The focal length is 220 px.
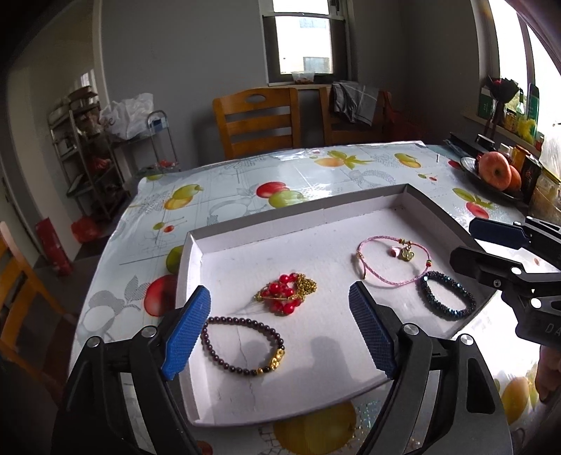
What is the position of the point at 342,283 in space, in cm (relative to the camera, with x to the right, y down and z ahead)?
(5.9, 5.0, 19.5)

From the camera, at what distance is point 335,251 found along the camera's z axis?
0.227 m

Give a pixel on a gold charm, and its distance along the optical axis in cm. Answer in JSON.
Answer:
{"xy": [276, 357], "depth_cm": 14.0}

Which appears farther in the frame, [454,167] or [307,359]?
[454,167]

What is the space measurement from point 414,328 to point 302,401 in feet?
0.331

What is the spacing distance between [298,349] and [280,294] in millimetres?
50

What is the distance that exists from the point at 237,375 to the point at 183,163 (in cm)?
122.0

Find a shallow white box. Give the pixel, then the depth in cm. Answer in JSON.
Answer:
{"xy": [316, 219], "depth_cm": 25.4}

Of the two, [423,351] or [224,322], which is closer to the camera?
[423,351]

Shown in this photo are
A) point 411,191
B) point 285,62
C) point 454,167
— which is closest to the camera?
point 411,191

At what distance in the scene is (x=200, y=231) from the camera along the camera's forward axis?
0.223 metres

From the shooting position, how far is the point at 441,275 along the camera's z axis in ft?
0.577

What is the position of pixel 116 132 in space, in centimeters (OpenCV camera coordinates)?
(-74.3, -44.9, 69.0)

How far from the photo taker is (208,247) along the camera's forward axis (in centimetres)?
23.5

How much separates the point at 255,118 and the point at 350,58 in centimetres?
74.6

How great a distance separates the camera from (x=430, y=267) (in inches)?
7.60

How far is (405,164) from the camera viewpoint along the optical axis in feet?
1.332

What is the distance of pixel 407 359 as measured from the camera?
2.16 inches

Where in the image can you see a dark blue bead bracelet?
(456, 314)

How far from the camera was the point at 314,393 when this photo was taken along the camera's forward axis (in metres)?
0.120

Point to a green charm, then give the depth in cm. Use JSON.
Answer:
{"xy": [407, 254], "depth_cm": 20.7}
